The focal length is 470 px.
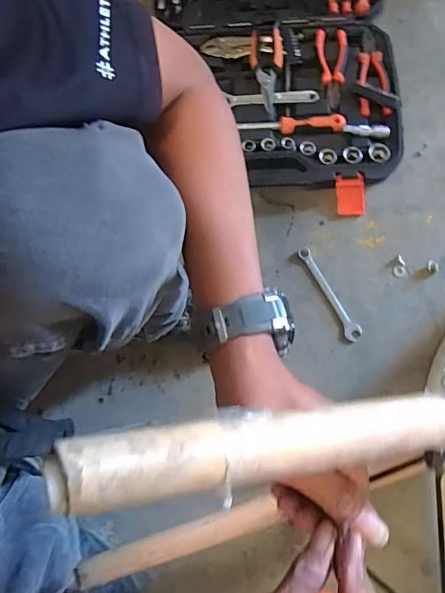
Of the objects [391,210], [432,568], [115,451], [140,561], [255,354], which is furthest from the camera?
[391,210]

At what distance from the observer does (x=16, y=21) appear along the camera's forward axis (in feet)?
0.753

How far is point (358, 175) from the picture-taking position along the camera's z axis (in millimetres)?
679

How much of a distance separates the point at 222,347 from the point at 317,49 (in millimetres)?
638

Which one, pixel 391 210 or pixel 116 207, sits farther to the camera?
pixel 391 210

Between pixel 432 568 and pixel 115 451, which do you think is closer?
pixel 115 451

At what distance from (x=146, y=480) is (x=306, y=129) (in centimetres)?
64.4

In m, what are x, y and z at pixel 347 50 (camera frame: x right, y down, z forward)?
(0.218, -0.435, 0.719)

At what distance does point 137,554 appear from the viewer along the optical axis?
0.532 meters

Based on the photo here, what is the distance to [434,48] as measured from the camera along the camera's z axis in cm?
71.6

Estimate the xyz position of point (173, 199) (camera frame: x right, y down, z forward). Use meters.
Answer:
(-0.027, -0.066, 0.296)

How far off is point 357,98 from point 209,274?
528 mm

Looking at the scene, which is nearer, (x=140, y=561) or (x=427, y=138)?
(x=140, y=561)

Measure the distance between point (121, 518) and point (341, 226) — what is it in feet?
1.617

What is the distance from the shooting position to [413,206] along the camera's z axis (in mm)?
694

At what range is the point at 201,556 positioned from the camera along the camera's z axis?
68.1cm

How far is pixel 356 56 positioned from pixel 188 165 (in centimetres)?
54.6

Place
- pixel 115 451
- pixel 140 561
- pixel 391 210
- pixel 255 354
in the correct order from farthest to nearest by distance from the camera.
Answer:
1. pixel 391 210
2. pixel 140 561
3. pixel 255 354
4. pixel 115 451

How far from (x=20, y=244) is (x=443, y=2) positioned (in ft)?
2.873

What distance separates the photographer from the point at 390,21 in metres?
0.733

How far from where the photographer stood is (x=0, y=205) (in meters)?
0.238

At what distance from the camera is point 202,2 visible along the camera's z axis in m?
0.822

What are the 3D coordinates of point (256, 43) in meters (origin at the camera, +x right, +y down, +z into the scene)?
(0.062, -0.459, 0.759)
